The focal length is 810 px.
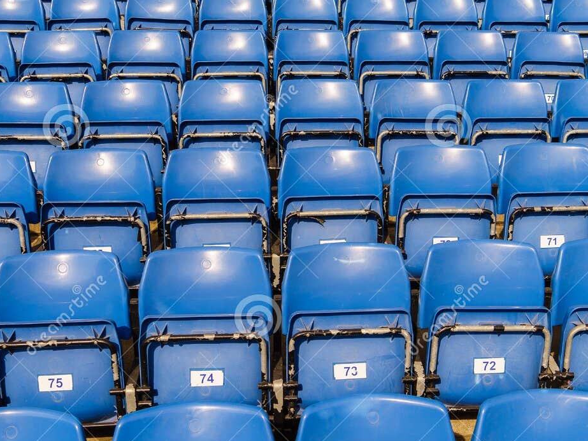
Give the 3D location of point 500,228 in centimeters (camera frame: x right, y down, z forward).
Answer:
(132, 5, 512)

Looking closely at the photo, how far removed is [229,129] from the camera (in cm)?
510

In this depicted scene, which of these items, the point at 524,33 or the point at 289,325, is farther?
the point at 524,33

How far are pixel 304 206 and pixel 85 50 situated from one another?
2665 mm

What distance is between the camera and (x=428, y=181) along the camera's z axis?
455 centimetres

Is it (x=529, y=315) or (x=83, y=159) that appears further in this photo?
(x=83, y=159)

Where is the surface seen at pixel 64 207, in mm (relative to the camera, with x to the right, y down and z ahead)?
(-1163, -65, 4235)

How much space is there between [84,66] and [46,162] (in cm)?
115

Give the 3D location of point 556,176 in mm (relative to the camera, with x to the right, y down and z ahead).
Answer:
(1507, -251, 4591)

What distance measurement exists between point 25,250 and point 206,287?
1115 millimetres

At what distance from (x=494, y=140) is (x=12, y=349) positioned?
320cm

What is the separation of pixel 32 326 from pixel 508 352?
1.97 m

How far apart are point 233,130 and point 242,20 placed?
1919mm

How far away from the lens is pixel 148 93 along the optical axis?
5425 millimetres

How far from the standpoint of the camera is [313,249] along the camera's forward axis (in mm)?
3740

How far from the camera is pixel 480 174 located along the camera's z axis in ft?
14.9

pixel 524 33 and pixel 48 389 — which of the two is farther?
pixel 524 33

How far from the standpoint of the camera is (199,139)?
5.10 metres

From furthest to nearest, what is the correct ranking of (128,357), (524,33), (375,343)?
1. (524,33)
2. (128,357)
3. (375,343)

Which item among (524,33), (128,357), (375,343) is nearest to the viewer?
(375,343)

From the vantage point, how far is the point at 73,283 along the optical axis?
3.67 meters

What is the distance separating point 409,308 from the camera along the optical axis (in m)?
3.73

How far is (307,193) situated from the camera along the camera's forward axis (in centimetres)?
453
